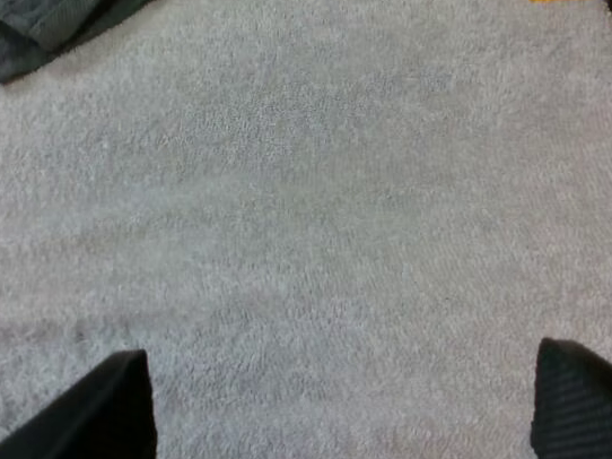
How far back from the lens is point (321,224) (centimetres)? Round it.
It's 31 centimetres away.
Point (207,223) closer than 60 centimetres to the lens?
yes
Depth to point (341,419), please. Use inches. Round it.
Point (341,419) sits about 11 inches away.
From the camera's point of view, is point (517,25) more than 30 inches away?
no
